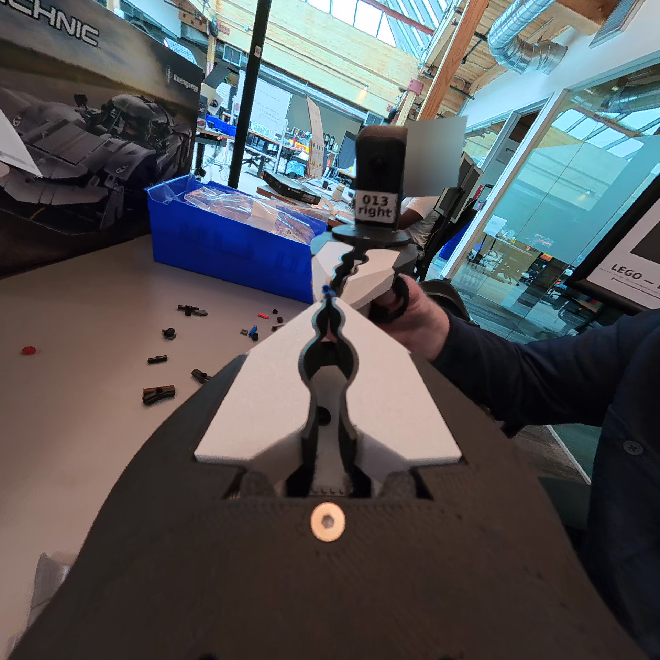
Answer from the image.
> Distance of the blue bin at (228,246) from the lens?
1.4 ft
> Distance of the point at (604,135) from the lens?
10.8 ft
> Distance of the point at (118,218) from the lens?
1.3 ft
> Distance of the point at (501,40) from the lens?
9.6 ft
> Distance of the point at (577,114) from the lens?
11.1 ft
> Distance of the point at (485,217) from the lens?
12.7 ft
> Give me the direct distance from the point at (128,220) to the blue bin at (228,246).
0.6 ft
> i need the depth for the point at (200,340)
1.1 ft
